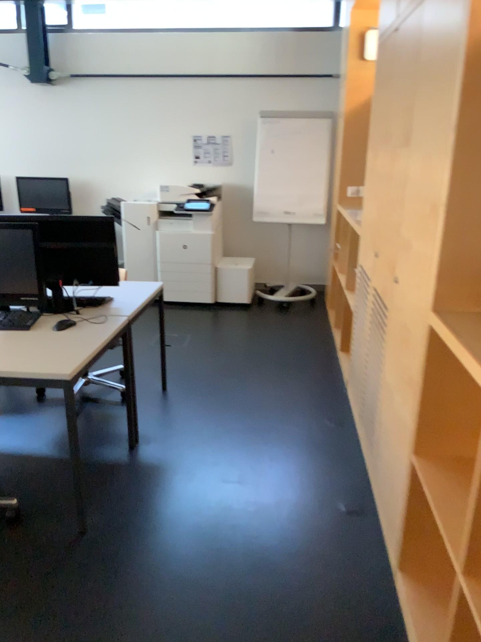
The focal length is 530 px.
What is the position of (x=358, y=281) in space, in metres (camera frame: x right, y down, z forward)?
(0.75, -0.21, 3.34)

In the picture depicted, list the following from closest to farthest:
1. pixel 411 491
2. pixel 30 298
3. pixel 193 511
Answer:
pixel 411 491, pixel 193 511, pixel 30 298

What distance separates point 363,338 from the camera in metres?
3.09

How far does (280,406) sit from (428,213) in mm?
1842

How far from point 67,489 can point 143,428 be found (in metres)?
0.62

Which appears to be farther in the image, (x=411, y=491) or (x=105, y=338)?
(x=105, y=338)

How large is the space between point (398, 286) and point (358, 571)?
113 cm

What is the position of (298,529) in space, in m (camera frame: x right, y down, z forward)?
(0.25, 0.91, 2.24)

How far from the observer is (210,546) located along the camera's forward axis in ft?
7.02

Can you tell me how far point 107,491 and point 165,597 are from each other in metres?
0.69

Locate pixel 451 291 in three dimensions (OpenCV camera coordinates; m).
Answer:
(0.63, -0.07, 1.58)

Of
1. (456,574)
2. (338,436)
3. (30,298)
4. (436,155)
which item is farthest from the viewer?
(338,436)

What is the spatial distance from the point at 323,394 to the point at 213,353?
1.03 meters

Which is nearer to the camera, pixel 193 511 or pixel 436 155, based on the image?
pixel 436 155

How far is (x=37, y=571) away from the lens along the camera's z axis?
6.59 ft

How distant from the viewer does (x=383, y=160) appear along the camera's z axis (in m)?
2.66

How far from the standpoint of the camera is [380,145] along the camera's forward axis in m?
2.75

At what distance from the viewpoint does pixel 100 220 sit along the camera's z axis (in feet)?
9.02

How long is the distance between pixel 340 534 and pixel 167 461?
0.95 meters

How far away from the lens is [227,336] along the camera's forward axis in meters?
4.58

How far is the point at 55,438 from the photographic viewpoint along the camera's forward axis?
2863mm

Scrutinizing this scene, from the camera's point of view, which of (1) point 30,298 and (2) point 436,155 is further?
(1) point 30,298

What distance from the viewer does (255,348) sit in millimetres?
4297
